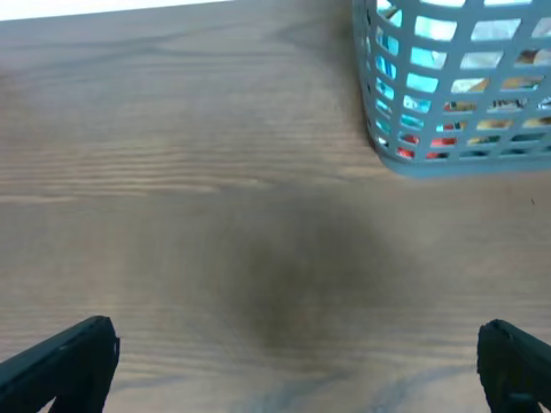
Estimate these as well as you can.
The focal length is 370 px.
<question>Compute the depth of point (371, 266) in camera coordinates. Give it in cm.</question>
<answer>34.4</answer>
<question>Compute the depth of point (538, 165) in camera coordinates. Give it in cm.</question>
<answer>36.6</answer>
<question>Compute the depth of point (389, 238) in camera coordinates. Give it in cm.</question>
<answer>35.8</answer>
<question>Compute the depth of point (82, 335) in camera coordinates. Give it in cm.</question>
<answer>8.6</answer>
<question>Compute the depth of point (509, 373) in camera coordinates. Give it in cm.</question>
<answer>7.8</answer>
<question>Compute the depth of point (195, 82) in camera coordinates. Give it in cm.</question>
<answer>50.8</answer>
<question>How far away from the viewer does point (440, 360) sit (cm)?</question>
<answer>29.7</answer>
